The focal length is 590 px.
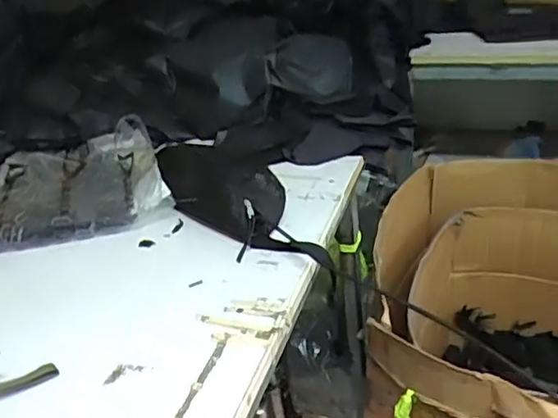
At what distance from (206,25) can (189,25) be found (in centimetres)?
4.1

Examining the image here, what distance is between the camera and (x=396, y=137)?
1.078m

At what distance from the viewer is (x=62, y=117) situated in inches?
43.18

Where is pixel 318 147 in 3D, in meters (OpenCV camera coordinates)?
(0.070, -0.109, 1.033)

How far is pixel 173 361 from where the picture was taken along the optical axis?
2.039 feet

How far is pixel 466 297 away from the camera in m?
1.426

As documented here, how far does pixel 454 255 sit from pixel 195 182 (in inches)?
29.32

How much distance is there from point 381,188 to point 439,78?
38.0 centimetres

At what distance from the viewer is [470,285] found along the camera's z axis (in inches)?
55.39

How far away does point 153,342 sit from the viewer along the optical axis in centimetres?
64.1

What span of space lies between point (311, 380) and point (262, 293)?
52.6 centimetres

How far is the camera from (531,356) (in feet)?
4.283

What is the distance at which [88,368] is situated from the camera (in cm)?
62.2

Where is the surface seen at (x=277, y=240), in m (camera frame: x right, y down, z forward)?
(-0.001, 0.041, 0.769)

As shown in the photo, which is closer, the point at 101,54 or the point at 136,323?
the point at 136,323

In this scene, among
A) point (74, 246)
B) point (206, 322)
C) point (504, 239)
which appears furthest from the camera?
point (504, 239)

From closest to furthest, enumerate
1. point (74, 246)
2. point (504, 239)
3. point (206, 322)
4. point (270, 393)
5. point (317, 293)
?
point (206, 322)
point (74, 246)
point (270, 393)
point (317, 293)
point (504, 239)

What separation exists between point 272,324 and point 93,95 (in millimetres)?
707

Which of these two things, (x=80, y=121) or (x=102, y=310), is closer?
(x=102, y=310)

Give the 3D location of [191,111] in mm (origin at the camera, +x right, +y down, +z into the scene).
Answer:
(-162, -182, 1098)

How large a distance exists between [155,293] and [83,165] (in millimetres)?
307

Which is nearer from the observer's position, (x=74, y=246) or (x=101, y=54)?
(x=74, y=246)

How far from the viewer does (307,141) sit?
102.6 cm
